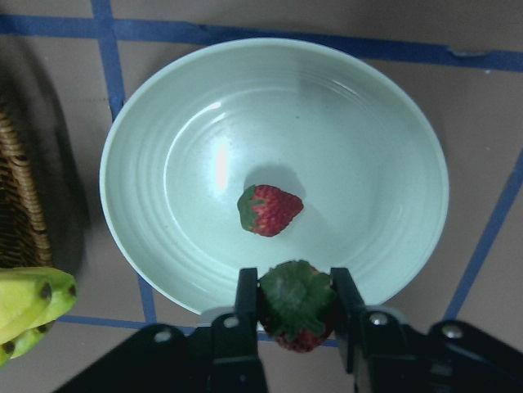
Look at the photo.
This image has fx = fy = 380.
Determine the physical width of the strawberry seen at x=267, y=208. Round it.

3 centimeters.

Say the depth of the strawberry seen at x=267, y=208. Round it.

22 centimeters.

